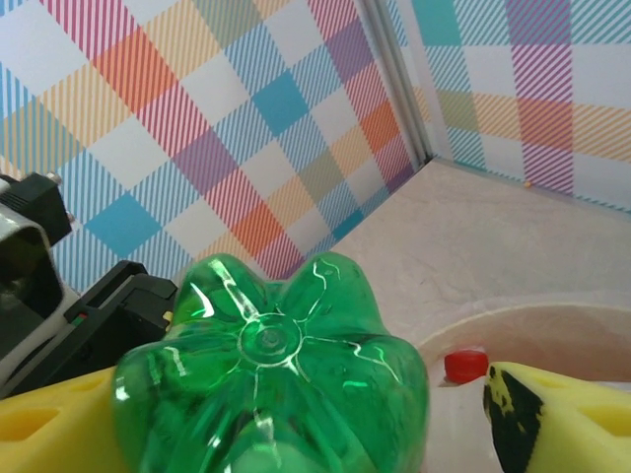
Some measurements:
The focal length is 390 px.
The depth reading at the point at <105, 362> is 6 inches.
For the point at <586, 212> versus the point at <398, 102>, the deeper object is the point at <398, 102>.
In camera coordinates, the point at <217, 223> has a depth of 29 inches.
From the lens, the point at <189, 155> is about 26 inches away.
